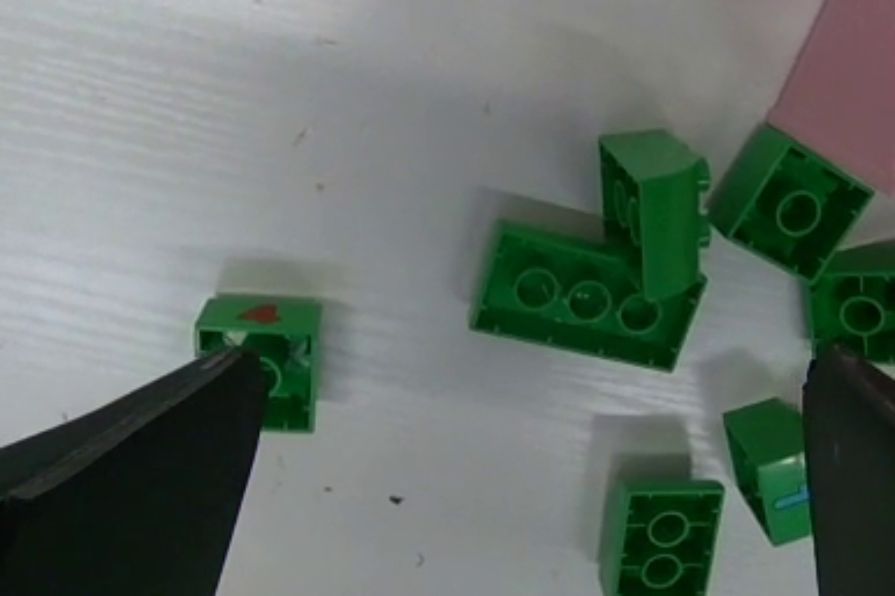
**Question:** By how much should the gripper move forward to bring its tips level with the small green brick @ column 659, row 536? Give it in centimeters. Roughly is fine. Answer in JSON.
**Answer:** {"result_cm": 4}

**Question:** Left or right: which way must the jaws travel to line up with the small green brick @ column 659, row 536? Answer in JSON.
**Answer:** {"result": "right"}

